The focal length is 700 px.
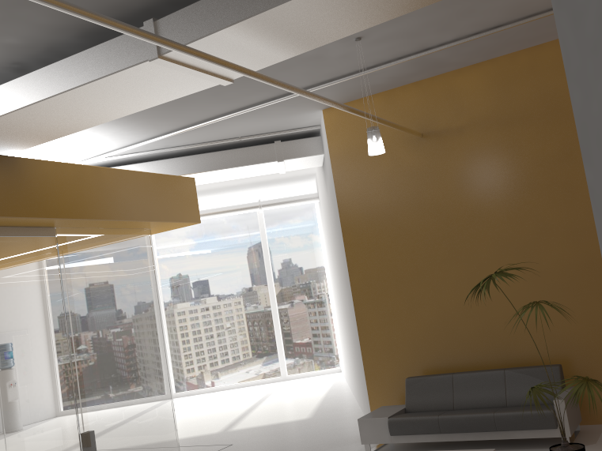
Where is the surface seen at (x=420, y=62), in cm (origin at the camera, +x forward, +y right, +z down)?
(839, 143, -195)

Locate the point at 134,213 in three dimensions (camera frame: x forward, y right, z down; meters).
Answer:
(9.33, -2.21, -0.16)

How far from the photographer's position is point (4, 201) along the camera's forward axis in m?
7.62

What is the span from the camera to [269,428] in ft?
36.3

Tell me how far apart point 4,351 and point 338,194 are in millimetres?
4633

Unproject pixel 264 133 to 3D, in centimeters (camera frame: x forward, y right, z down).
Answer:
(1068, -55, -140)

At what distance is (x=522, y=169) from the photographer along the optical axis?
846 cm

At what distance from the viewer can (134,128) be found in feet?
30.6

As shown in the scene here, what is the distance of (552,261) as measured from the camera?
27.1ft

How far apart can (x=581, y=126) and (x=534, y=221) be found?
718cm

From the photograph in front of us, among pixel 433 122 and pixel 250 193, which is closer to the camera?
pixel 433 122

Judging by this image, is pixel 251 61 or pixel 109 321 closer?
pixel 251 61

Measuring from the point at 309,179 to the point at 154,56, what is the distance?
392 inches

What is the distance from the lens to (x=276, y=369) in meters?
17.4

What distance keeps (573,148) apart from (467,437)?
3.54m

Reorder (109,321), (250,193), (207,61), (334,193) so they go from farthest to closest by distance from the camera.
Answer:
(250,193) > (334,193) > (109,321) > (207,61)

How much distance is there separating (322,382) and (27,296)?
8892 mm

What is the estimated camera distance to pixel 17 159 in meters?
7.88

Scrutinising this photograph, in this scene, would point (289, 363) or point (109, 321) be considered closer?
point (109, 321)

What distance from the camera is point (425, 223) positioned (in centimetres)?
906

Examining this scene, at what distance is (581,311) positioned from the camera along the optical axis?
8.11 meters

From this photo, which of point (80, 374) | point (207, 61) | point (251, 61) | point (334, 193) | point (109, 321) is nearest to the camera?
point (207, 61)

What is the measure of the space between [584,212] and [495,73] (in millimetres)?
2002
